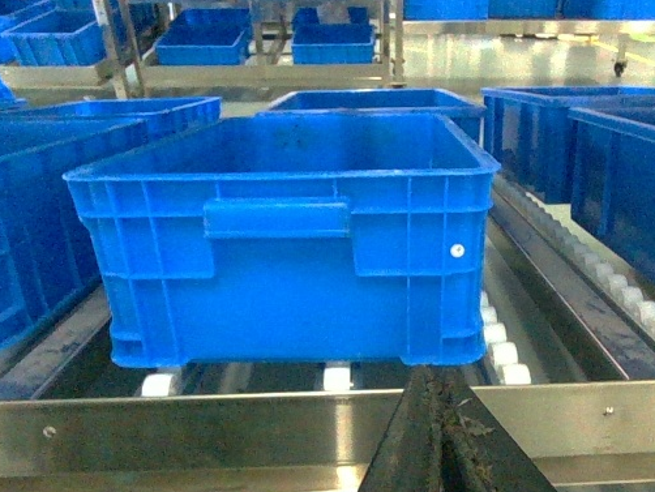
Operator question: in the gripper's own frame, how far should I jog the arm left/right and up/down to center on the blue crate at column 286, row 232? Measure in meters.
Left by 0.079 m; down by 0.093 m.

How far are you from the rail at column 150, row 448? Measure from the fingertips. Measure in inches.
About 14.0 in.

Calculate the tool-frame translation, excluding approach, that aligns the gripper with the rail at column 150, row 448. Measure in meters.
Left by 0.183 m; down by 0.239 m.

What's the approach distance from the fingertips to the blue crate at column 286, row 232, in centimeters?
About 25.5 cm.

